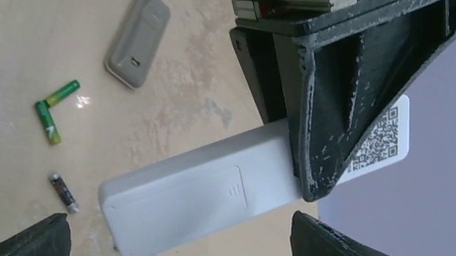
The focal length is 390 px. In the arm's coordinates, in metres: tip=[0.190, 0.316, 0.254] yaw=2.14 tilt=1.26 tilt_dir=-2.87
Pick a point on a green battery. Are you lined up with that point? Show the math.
Green battery: pixel (61, 93)
Where the gripper would land if lowered vertically: (140, 226)
Error right in the picture ≈ 0.050 m, ignoring height (the point only appears left of the landing spot because of the viewpoint)
Error up in the picture ≈ 0.156 m
Picture right, in the arm's axes = (cos(yaw), sin(yaw)) = (cos(2.14), sin(2.14)) = (-0.539, 0.842)
Picture up, in the arm's axes = (-sin(yaw), cos(yaw)) = (-0.842, -0.539)
Move = error right × picture right + error up × picture up = 0.050 × (-0.539, 0.842) + 0.156 × (-0.842, -0.539) = (-0.158, -0.042) m
Target = tip + move = (0.190, 0.316) + (-0.158, -0.042) = (0.032, 0.274) m
Distance to move = √((-0.158)² + (-0.042)²) = 0.163 m
Lined up (within 0.02 m)? 0.163 ≥ 0.02, so no
